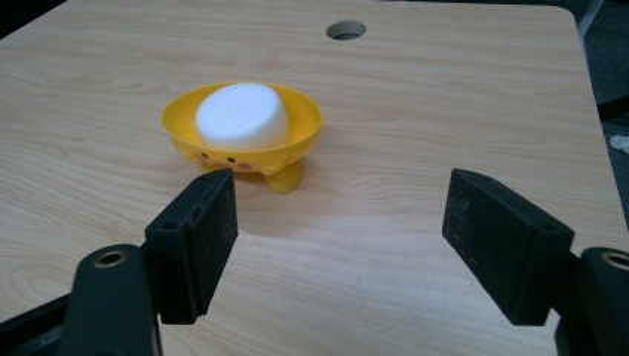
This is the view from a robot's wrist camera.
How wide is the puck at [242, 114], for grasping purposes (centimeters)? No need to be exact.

6 cm

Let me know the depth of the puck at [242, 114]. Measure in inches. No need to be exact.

9 in

